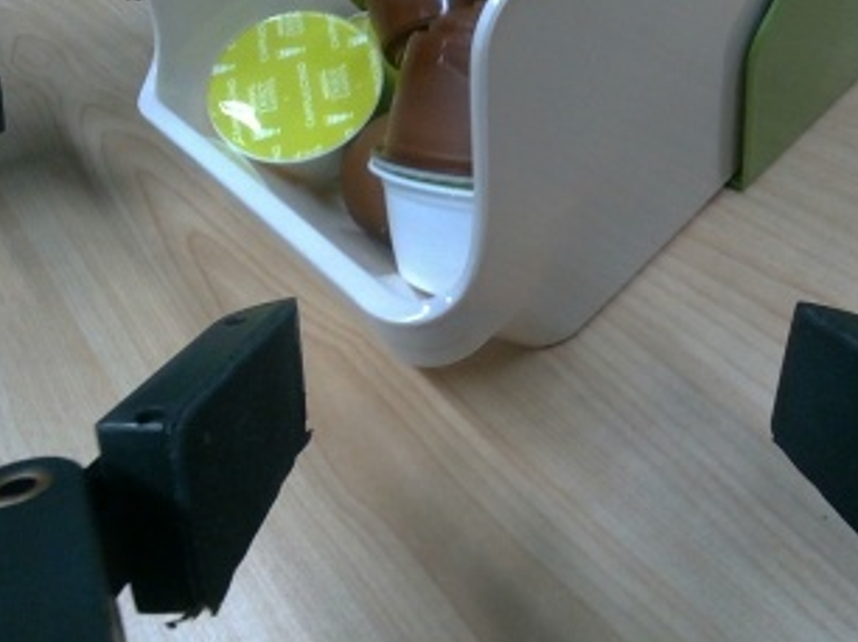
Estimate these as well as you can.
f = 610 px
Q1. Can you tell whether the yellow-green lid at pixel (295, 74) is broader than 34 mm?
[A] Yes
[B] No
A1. A

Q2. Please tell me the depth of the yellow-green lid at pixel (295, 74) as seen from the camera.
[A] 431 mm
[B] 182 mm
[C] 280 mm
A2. B

